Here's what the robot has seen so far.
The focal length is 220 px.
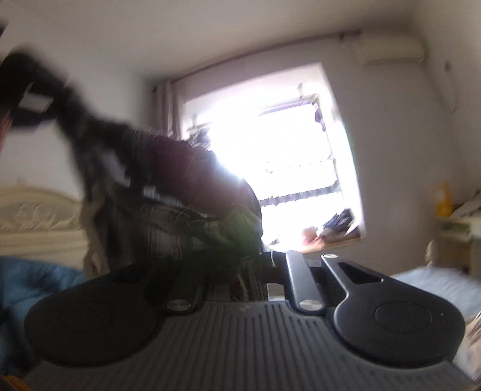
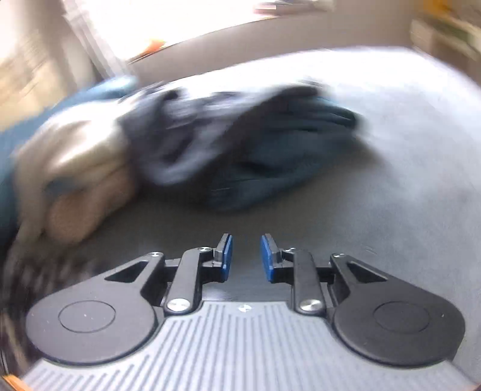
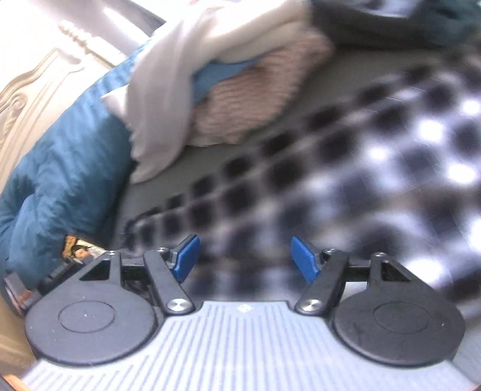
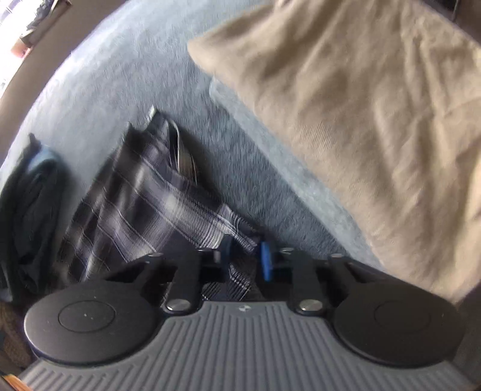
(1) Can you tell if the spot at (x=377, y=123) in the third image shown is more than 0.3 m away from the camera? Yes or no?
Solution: No.
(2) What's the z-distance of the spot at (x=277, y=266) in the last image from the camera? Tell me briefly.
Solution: It's roughly 0.09 m from the lens.
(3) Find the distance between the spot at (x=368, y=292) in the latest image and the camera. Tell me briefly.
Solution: About 0.06 m.
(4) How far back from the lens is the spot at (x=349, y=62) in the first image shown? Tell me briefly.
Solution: That's 1.69 m.
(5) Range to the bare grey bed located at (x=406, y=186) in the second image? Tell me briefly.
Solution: Roughly 0.23 m from the viewpoint.
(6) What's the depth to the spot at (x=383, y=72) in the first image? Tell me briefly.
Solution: Roughly 1.59 m from the viewpoint.
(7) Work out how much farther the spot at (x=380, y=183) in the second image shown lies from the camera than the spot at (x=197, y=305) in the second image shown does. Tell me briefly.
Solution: Something like 0.18 m.
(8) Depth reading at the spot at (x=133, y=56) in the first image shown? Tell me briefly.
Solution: Depth: 1.56 m.
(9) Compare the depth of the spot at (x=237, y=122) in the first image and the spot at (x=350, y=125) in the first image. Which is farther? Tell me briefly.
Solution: That's the spot at (x=237, y=122) in the first image.
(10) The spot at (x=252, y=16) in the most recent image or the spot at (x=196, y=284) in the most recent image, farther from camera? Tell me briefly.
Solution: The spot at (x=252, y=16) in the most recent image is further.
